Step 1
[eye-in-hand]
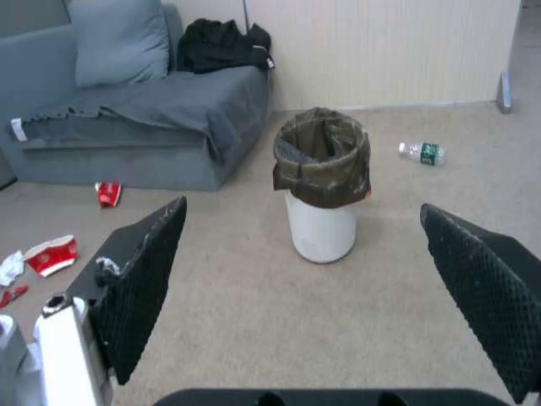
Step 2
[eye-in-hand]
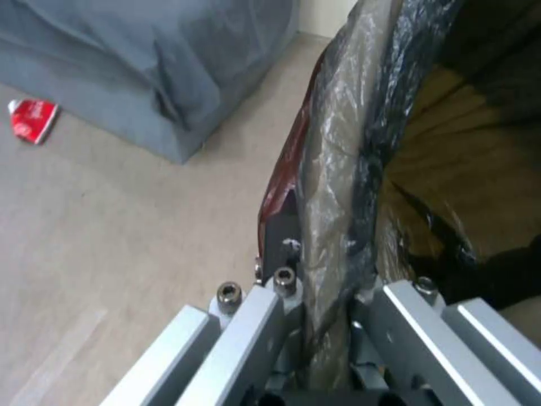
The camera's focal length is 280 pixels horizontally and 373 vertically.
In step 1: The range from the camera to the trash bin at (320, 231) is 0.75 meters.
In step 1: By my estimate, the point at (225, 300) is 0.76 meters from the camera.
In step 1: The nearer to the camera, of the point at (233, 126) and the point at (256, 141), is the point at (233, 126).
